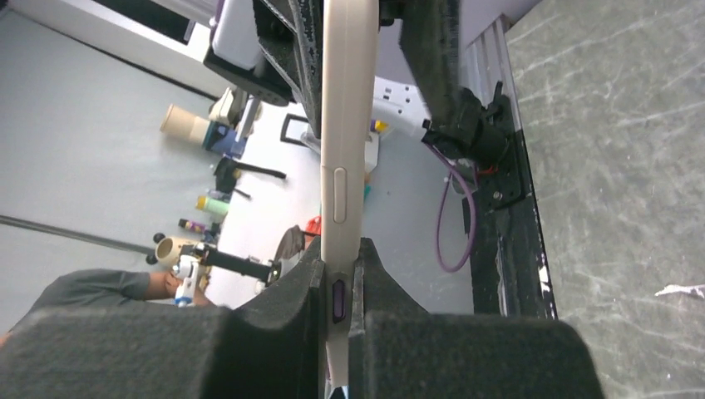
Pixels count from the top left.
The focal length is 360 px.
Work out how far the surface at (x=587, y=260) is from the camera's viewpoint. 400 mm
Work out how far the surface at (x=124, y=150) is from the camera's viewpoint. 2699 mm
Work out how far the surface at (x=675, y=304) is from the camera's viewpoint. 319 mm
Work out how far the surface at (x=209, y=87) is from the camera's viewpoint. 3238 mm
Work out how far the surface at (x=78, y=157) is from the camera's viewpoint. 2525 mm
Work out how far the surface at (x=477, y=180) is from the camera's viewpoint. 585 mm
